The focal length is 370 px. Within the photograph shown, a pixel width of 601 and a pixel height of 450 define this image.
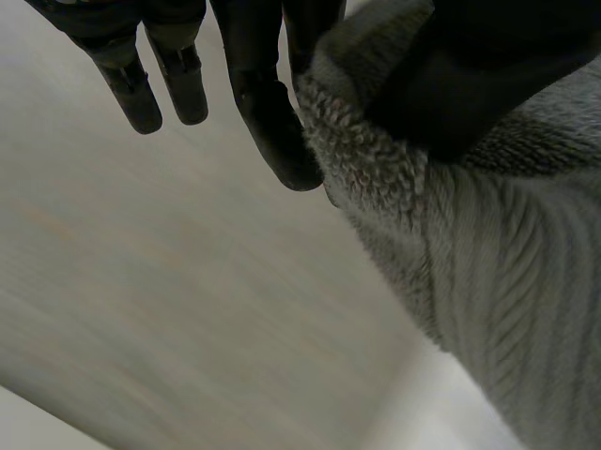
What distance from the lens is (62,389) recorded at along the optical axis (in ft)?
1.758

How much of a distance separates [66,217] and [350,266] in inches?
17.44

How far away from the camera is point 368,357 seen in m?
0.550

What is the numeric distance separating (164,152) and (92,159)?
0.113 metres

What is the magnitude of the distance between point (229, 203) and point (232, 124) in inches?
5.03

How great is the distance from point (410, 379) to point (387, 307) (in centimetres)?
11.2

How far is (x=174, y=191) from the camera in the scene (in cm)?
56.7

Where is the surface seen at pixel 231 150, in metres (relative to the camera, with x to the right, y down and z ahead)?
(-0.109, -0.122, 0.576)

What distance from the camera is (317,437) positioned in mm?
536

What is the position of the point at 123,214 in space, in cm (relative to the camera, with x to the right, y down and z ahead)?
(-27.3, -2.1, 56.3)

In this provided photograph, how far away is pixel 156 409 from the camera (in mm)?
534

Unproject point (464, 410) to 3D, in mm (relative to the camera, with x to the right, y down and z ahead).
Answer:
(218, 244, 489)

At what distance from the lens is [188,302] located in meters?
0.550

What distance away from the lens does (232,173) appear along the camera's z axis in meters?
0.572

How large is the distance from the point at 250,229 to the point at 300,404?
271mm

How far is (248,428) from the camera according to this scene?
53.4 cm

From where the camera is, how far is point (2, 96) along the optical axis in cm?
58.0

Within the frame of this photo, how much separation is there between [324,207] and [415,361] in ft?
0.886
